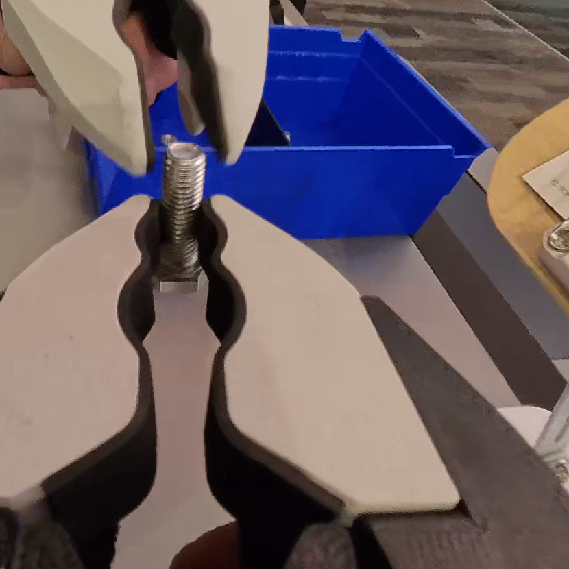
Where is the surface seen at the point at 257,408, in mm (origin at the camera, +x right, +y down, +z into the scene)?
(-5, 17, 78)

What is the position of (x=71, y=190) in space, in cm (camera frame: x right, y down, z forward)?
(-18.6, -8.1, 44.2)

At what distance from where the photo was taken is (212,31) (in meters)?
0.13

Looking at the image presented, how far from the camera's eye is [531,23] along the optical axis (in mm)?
3682

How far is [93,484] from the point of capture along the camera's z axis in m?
0.07

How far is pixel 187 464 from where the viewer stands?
0.32 metres

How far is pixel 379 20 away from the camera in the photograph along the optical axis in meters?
3.15

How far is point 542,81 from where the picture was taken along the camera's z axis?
300.1cm

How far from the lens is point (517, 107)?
2700 millimetres

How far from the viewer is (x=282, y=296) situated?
9.8 cm

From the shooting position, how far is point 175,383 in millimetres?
349
